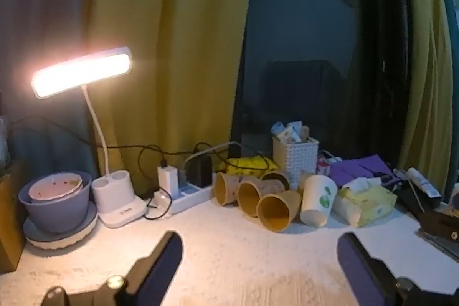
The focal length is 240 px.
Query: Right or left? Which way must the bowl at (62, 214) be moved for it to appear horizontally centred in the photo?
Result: right
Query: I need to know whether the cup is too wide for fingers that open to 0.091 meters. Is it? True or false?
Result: false
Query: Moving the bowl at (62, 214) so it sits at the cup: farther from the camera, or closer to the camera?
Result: farther
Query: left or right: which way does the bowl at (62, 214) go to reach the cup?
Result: right
